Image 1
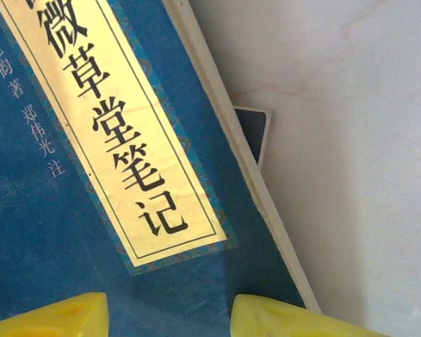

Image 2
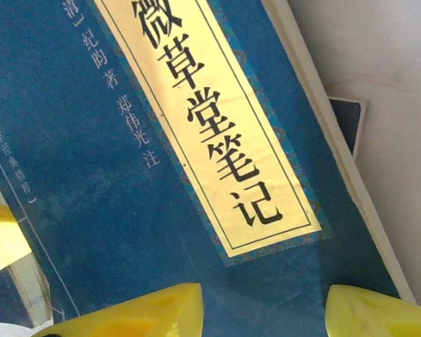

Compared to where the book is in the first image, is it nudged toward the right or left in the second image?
right
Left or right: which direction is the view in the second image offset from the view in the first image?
left
